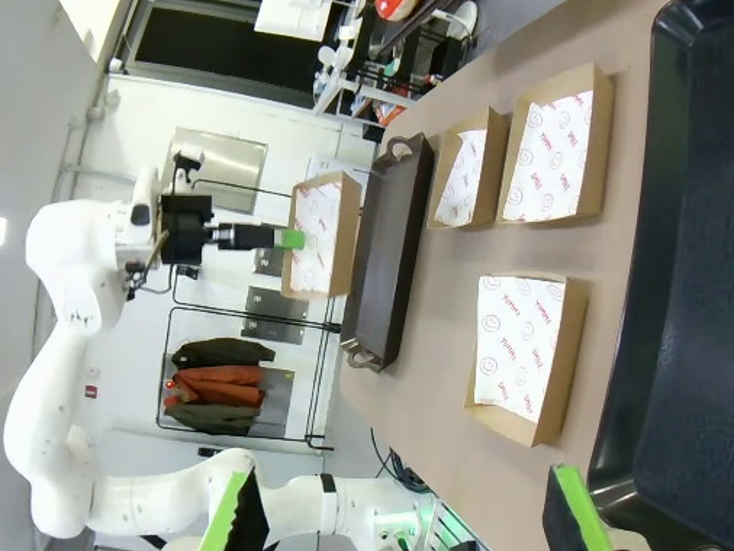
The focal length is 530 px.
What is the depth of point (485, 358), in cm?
52.5
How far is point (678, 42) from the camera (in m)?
0.314
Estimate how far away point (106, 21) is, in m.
3.141
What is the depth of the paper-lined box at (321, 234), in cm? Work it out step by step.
True size ≈ 15.2 cm
Endpoints: (313, 299), (329, 174)
Size in pixels = √((329 − 313)² + (299 − 174)²) = 126 px
Depth = focal length × true size / size in pixels = 530 × 15.2 / 126 = 63.9 cm
